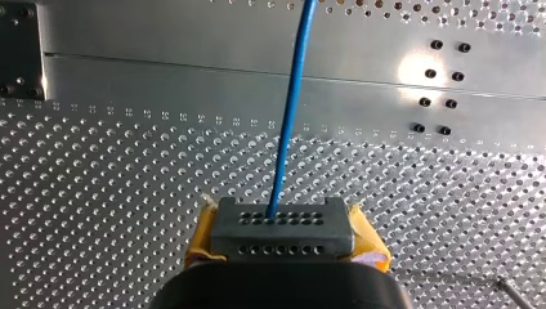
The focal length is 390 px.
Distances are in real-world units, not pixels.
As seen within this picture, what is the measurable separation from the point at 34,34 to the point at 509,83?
20.09 inches

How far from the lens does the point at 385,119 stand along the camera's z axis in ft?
1.44

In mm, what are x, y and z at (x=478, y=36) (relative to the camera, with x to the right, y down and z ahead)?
(216, -136, 412)

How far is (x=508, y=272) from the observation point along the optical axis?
50.2 centimetres

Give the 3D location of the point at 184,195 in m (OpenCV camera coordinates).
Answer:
(-0.108, 0.036, 0.465)

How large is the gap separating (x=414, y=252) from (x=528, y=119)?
204 millimetres

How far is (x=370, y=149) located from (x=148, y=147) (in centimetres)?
25.6

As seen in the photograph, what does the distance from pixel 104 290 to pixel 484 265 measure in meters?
0.49

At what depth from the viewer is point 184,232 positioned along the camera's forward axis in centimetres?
48.0

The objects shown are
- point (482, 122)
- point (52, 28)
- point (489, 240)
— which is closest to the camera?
point (52, 28)

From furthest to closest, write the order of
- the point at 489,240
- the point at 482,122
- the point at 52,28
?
the point at 489,240 > the point at 482,122 > the point at 52,28

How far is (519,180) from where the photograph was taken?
0.46m

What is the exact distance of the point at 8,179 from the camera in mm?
457

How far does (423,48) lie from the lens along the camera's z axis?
1.364 feet

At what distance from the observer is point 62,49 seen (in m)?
0.41

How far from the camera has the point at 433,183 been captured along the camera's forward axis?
1.520ft

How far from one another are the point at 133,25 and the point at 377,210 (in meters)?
0.35

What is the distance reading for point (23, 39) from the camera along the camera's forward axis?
40.6cm

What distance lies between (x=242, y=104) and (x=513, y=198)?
1.133ft

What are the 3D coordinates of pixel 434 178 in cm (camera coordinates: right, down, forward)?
(19.0, 1.5, 46.2)

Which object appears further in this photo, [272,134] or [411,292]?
[411,292]

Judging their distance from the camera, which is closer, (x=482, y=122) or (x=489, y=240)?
(x=482, y=122)

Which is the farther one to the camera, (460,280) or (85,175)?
(460,280)
